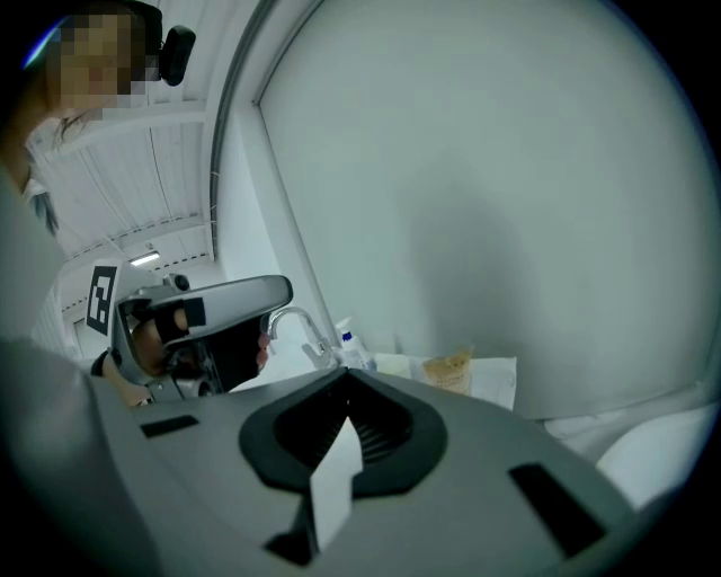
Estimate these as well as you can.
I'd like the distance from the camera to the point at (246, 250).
114.2 centimeters
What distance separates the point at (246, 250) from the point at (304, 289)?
72.9 centimeters
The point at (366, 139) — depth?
43.4 centimeters
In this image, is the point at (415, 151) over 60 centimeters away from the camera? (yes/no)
No
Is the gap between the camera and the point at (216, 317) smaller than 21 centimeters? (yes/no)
Yes
